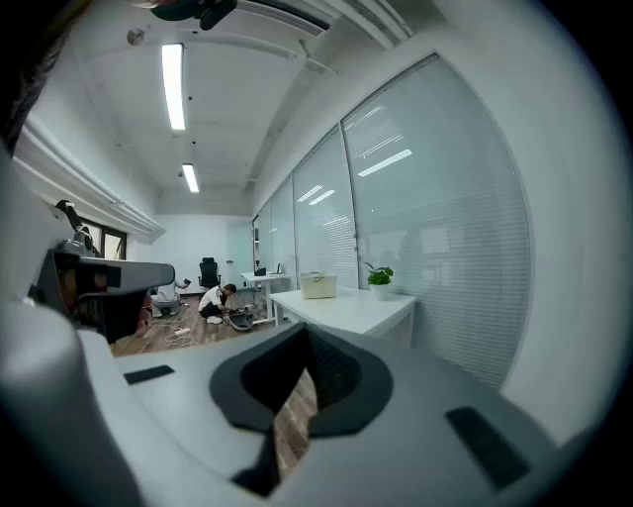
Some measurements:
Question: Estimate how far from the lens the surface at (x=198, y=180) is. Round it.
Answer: roughly 3.5 m

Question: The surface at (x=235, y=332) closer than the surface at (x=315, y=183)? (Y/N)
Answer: N

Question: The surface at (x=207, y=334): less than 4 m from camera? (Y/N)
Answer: Y

